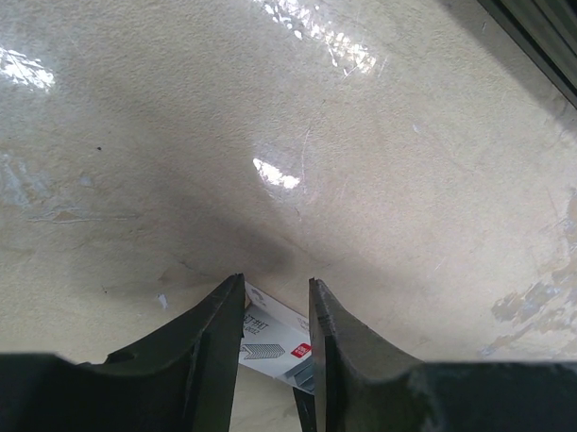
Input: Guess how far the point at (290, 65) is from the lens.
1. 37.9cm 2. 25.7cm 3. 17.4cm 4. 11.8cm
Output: 4
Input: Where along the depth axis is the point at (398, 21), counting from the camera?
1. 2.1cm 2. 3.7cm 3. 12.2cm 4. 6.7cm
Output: 3
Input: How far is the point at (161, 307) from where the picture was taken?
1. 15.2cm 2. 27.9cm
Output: 1
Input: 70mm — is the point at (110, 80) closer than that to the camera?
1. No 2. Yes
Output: 1
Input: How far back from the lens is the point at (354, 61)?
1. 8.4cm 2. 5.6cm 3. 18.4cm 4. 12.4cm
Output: 4
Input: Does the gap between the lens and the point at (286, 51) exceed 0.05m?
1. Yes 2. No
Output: 1
